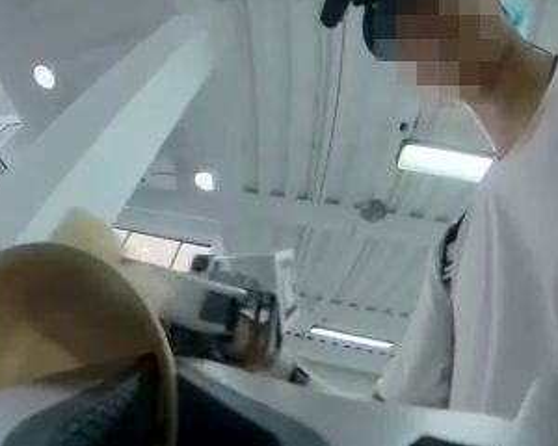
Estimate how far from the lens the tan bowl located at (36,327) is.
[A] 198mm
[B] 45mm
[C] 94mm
[C] 94mm
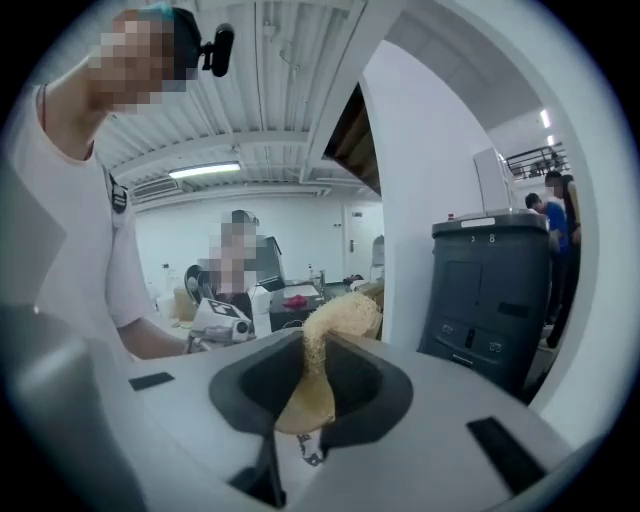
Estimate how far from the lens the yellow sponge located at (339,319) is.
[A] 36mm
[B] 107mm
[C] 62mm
[B] 107mm
